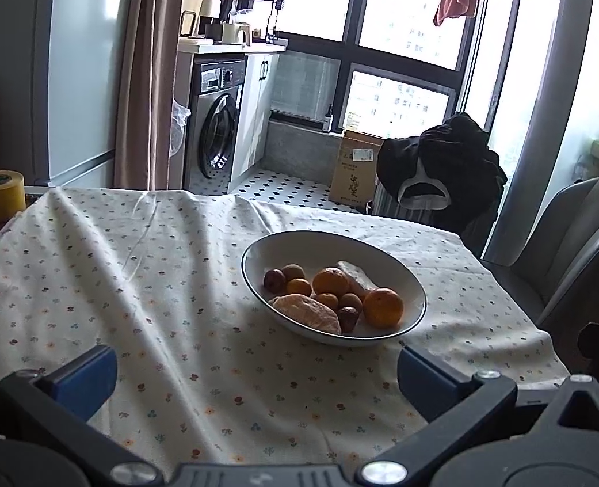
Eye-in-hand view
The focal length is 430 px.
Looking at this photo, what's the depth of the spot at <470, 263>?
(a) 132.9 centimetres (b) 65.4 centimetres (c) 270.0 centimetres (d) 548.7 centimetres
b
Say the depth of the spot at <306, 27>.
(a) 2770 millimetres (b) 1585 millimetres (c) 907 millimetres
a
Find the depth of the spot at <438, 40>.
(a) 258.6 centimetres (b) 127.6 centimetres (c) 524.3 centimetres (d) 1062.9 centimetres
a
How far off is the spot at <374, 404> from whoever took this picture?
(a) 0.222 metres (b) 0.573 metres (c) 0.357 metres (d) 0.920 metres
c
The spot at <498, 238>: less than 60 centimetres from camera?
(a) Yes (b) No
b
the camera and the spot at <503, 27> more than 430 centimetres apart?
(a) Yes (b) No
b
